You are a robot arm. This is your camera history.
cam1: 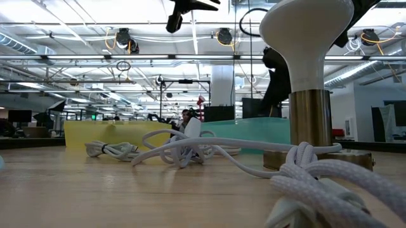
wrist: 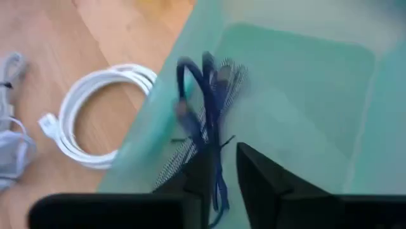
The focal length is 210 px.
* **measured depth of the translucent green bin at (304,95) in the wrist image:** 8.4 inches
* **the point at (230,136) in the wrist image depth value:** 8.5 inches
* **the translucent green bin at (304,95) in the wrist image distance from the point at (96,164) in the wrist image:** 9.1 inches
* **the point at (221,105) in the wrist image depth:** 8.9 inches
